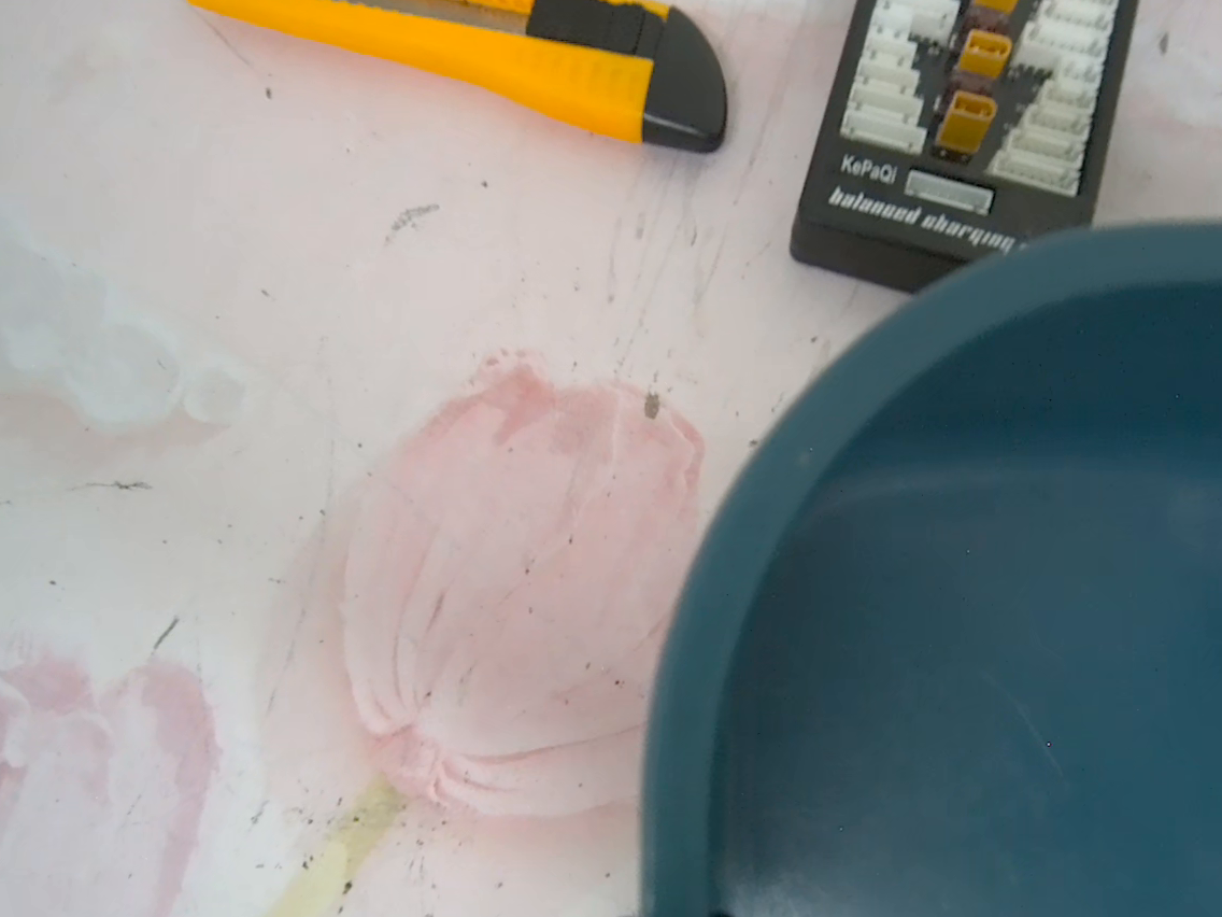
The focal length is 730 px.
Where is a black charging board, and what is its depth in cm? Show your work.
Pixel: (890, 220)
Edges: (839, 66), (1111, 123)
Size in the image = √((1111 − 839)² + (123 − 66)²) = 278 px
True size ≈ 6.6 cm
Depth = focal length × true size ÷ size in the image = 730 × 6.6 ÷ 278 = 17.3 cm
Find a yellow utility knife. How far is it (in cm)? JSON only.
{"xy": [602, 58], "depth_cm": 18.4}
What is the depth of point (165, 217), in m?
0.202
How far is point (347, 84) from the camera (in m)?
0.206
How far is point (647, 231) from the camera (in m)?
0.192
